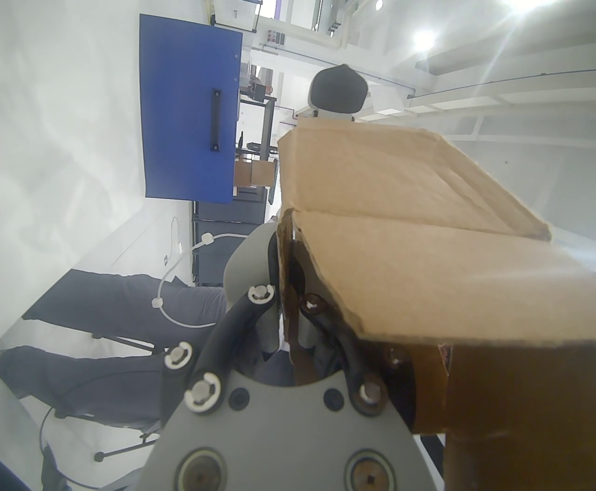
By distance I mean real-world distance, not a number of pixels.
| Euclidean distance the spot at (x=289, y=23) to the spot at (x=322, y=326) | 20.3 feet |
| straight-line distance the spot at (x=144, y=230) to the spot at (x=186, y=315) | 6.4 feet |
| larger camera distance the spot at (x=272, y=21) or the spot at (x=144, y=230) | the spot at (x=272, y=21) |
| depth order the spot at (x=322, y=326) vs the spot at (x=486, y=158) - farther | the spot at (x=486, y=158) |
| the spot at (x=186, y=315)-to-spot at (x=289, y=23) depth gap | 11.8 feet |
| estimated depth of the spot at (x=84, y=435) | 3.8 feet |
